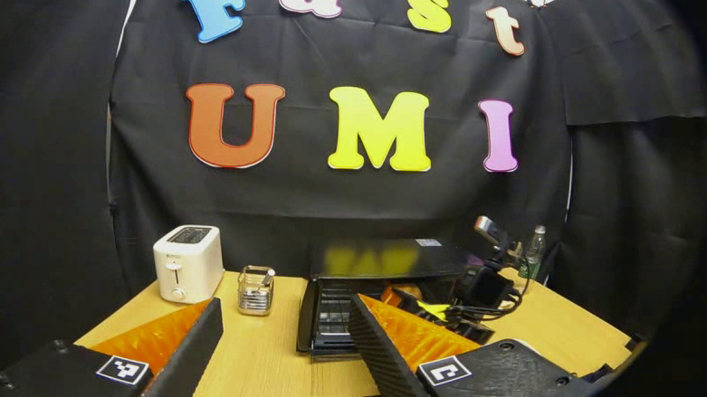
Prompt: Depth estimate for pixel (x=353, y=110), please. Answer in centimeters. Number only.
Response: 80.5

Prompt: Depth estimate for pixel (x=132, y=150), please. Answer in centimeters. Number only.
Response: 64.7

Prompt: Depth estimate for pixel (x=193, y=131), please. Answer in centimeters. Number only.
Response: 72.3

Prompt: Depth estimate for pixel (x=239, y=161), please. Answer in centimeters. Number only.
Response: 76.2

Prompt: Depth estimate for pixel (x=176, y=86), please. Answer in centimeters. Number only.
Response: 68.2

